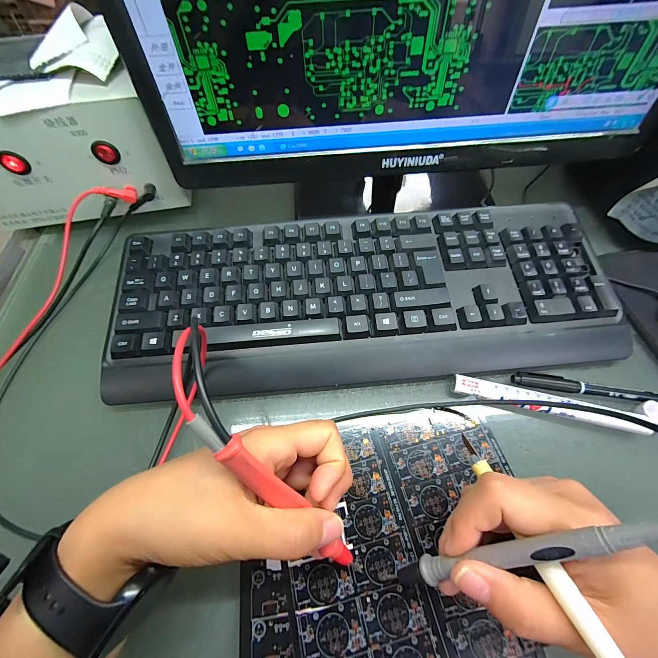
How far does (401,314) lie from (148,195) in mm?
290

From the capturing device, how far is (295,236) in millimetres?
288

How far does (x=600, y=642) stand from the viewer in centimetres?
12.3

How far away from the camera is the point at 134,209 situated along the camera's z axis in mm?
334

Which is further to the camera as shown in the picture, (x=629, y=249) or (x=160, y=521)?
(x=629, y=249)

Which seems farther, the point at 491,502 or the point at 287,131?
the point at 287,131

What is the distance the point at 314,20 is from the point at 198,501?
307 millimetres

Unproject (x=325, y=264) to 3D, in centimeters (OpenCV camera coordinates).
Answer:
(-0.3, -5.8, 27.5)

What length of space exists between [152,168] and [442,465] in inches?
15.11

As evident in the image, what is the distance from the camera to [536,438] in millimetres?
240

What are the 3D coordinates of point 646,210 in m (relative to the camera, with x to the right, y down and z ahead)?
(0.310, -0.115, 0.299)

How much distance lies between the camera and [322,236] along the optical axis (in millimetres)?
288

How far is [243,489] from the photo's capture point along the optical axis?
155 millimetres

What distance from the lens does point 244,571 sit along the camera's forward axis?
0.636ft

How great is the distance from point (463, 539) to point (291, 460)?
3.76 inches

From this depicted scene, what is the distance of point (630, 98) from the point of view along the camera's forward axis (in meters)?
0.258

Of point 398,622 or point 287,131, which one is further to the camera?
point 287,131

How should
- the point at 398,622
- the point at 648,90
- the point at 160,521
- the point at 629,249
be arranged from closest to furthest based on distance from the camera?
the point at 160,521 < the point at 398,622 < the point at 648,90 < the point at 629,249

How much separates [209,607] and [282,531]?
0.108 meters

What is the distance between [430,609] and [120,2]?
0.428m

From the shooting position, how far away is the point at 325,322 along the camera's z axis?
0.255 meters

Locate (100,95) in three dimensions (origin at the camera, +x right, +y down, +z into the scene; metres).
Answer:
(-0.198, -0.202, 0.265)

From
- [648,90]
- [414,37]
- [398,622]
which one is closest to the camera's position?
[398,622]
